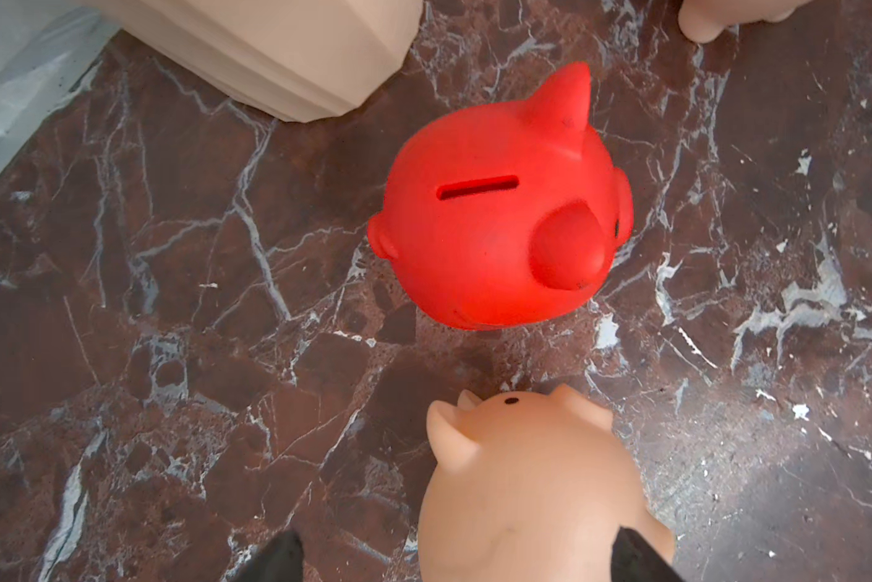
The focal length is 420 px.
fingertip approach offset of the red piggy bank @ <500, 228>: 9.9 cm.
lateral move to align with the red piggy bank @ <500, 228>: 1.8 cm right.
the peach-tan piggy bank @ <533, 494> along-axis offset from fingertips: 5.4 cm.
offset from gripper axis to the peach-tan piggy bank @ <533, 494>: 3.1 cm right; 4.5 cm down.
